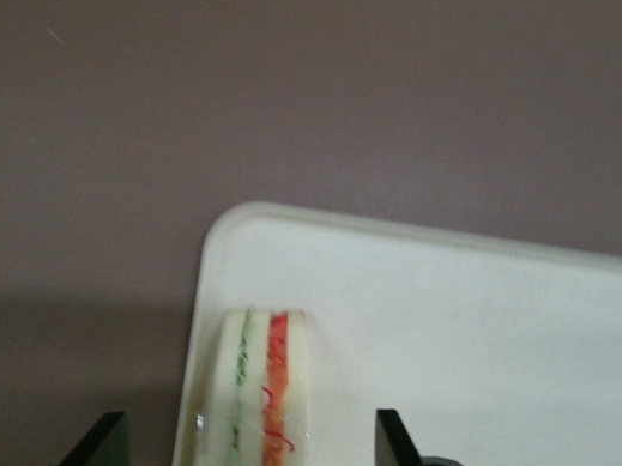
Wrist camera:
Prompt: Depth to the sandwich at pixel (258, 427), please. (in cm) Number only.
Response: 23.2

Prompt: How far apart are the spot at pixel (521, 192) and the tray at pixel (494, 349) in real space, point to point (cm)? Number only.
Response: 11.0

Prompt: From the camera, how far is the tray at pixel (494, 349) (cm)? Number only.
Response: 30.8

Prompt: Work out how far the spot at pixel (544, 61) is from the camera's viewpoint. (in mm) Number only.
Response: 331

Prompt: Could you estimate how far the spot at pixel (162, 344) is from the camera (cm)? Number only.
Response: 28.4

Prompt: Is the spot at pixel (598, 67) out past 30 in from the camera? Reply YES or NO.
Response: NO

